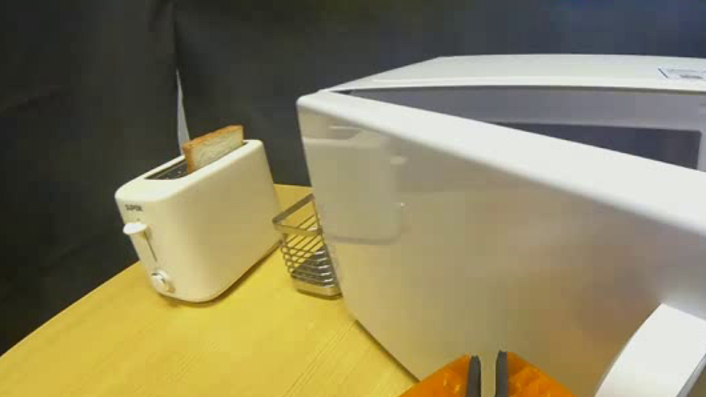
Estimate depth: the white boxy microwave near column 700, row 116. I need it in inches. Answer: 7.4 in
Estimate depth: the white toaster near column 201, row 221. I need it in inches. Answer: 19.7 in
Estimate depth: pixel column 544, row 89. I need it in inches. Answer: 9.3 in
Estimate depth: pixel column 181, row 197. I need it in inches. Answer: 18.5 in
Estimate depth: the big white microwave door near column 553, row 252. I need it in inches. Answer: 5.2 in
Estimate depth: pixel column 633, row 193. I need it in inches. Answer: 4.0 in
